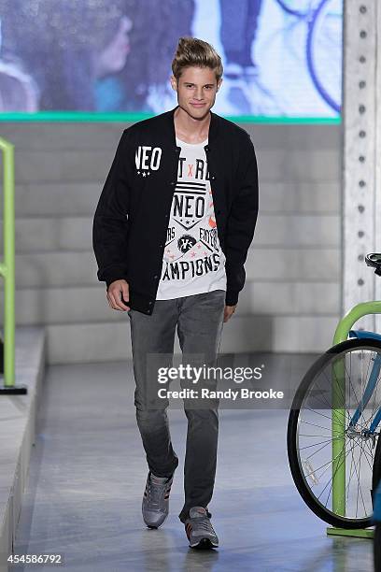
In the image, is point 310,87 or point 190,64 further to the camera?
point 310,87

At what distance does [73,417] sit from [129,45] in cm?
937

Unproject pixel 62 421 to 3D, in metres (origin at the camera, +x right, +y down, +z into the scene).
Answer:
(-0.56, 0.58, 11.22)

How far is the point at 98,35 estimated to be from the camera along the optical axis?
20.3 meters

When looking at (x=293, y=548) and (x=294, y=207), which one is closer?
(x=293, y=548)

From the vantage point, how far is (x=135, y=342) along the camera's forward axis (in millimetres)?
7250

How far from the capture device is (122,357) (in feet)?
48.5

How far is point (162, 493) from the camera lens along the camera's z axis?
7.66m

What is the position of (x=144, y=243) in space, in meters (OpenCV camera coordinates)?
(-0.13, -0.12, 7.11)

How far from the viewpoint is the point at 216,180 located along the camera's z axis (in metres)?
7.07

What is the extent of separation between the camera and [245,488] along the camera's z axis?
8745mm

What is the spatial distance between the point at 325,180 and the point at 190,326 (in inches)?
390

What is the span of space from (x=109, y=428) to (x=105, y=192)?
375 cm

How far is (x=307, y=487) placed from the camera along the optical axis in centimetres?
750

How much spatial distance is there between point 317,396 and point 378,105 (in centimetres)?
343

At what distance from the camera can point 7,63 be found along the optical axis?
786 inches

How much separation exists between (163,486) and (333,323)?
7.84 meters

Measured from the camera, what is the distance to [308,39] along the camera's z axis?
792 inches

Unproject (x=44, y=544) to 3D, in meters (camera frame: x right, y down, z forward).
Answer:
(-0.41, 0.73, 7.33)

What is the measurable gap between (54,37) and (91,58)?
35 cm

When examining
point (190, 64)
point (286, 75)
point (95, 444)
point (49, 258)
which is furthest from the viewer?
point (286, 75)

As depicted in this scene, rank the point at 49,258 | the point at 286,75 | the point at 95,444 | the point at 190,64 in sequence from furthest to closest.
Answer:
1. the point at 286,75
2. the point at 49,258
3. the point at 95,444
4. the point at 190,64

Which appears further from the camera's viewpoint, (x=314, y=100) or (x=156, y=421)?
(x=314, y=100)
